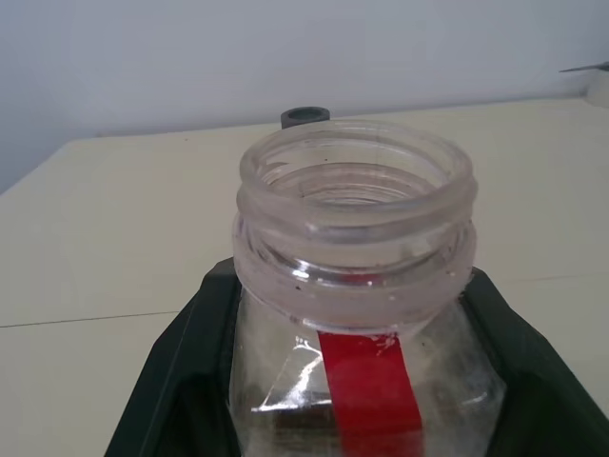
[request] Estimate the distance from the camera to the surface at (509,323). Answer in cm.
[reply] 6.9 centimeters
[request] distance from camera to the surface at (229,372) (cm)?
[reply] 6.3 centimeters
[request] camera to the surface at (97,331) distance pls
Answer in cm.
[reply] 26.4 centimeters
[request] distance from camera to the surface at (208,318) (cm)?
[reply] 6.8 centimeters
[request] Work out how far the surface at (590,406) is from the surface at (229,372). Answer in cm.
[reply] 5.8 centimeters
[request] how far away is the surface at (590,406) from the camera in this shot
Answer in cm.
[reply] 6.0 centimeters
[request] Give me the depth of the surface at (228,320). Answer in cm.
[reply] 6.7 centimeters
